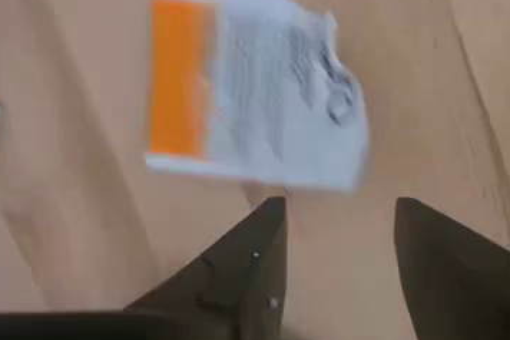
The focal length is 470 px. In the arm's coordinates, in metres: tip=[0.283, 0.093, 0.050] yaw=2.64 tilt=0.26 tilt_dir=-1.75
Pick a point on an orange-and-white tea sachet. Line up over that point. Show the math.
Orange-and-white tea sachet: at (249, 92)
Where the gripper would land: (346, 174)
Gap right in the image ~ -0.033 m
Gap up in the image ~ 0.029 m
Image right, in the arm's axes = (cos(yaw), sin(yaw)) = (cos(2.64), sin(2.64)) = (-0.877, 0.481)
Image up, in the arm's axes = (-sin(yaw), cos(yaw)) = (-0.481, -0.877)
Move = gap right * image right + gap up * image up = -0.033 * (-0.877, 0.481) + 0.029 * (-0.481, -0.877) = (0.015, -0.041) m
New position = tip + move = (0.283, 0.093) + (0.015, -0.041) = (0.298, 0.052) m
Distance to move = sqrt(0.015**2 + (-0.041)**2) = 0.044 m
Lined up before moving (within 0.02 m)? 0.044 >= 0.02, so no
